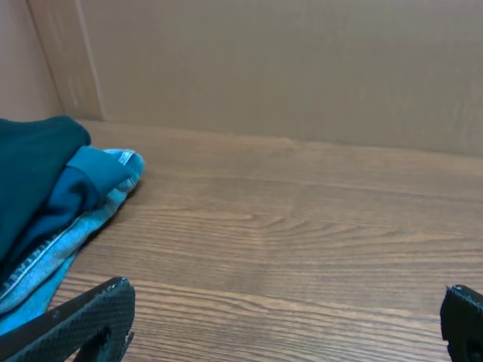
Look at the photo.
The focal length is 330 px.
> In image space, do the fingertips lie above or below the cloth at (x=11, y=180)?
below
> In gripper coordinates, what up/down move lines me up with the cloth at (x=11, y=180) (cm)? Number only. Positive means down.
4.3
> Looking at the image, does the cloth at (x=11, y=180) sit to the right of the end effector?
no
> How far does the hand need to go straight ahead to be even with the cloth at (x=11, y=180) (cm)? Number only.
16.6
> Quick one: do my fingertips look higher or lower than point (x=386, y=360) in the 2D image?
higher
